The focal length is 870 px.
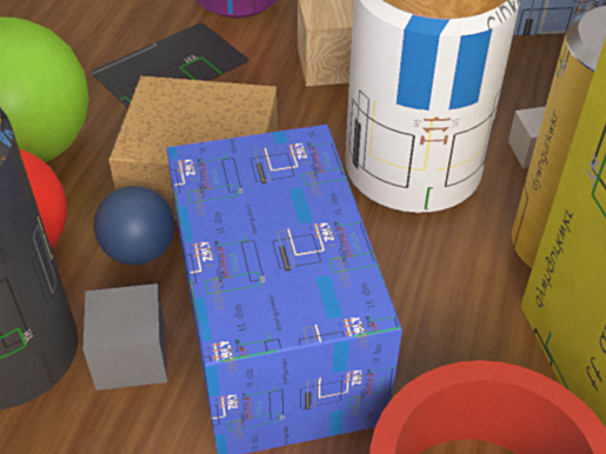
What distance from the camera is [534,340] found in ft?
1.37

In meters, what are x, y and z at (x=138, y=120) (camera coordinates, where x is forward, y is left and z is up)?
(0.461, 0.086, 0.056)

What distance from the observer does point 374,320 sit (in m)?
0.34

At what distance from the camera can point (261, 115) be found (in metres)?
0.46

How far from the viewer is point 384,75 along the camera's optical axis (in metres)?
0.41

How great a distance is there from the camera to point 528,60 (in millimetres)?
567

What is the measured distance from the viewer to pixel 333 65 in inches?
21.20

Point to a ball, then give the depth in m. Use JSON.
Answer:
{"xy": [134, 225], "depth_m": 0.421}

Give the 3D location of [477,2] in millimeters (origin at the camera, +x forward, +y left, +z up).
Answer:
(377, -75, 97)

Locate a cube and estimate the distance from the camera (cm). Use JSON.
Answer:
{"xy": [325, 34], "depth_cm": 52.1}

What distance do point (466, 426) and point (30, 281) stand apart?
19.1 centimetres

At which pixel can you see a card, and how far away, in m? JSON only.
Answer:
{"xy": [172, 61], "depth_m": 0.562}

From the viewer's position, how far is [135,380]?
0.40 m

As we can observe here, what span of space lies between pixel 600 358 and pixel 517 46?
28.1 cm

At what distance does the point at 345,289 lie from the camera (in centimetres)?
34.5
